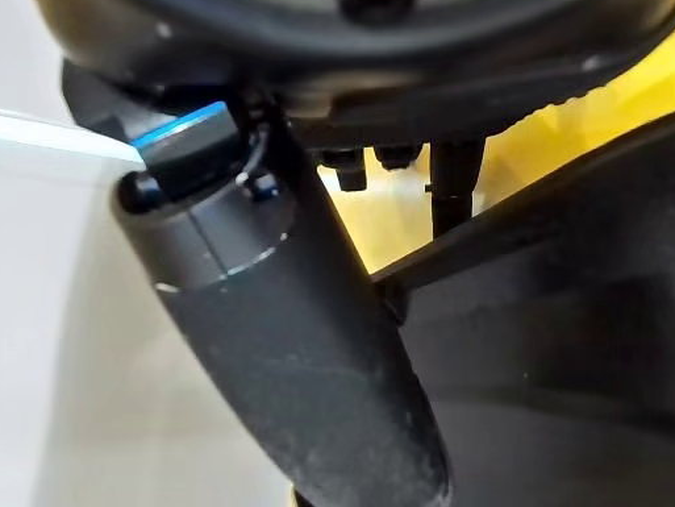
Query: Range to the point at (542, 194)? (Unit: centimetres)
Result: about 10 cm
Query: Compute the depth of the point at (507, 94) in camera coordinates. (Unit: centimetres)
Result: about 6 cm
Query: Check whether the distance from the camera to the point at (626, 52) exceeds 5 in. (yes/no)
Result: no
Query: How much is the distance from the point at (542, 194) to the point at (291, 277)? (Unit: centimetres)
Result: about 8 cm
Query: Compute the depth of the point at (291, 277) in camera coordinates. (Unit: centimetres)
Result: about 6 cm
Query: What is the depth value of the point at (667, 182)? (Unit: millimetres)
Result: about 86 mm
